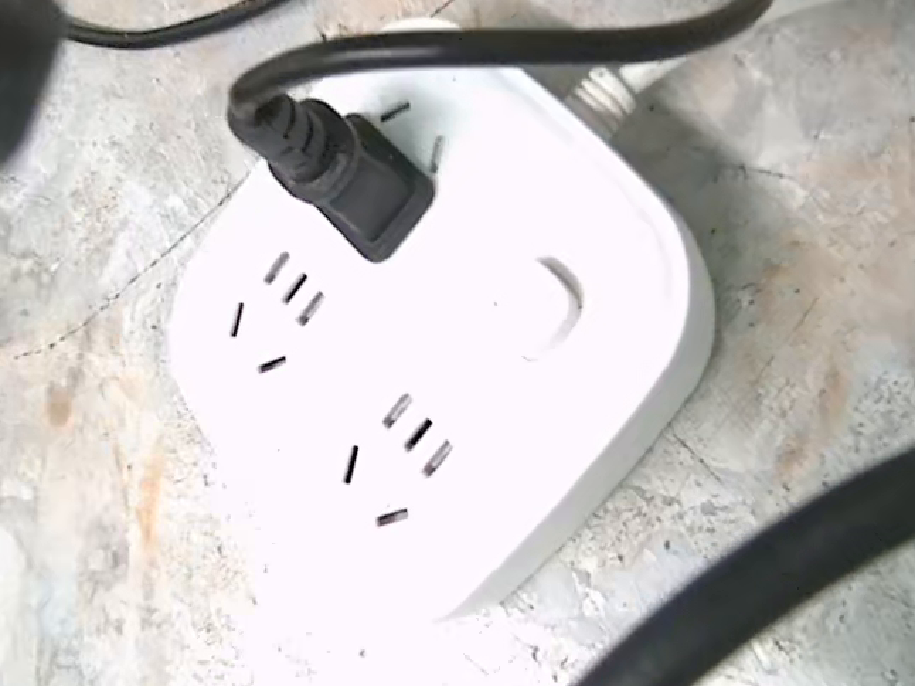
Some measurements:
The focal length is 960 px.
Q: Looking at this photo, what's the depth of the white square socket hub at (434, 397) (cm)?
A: 18.5 cm.
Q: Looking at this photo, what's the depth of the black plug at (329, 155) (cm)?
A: 17.3 cm.
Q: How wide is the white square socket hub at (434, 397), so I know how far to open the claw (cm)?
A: 10.1 cm.
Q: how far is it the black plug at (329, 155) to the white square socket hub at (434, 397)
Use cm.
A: 4.7 cm.
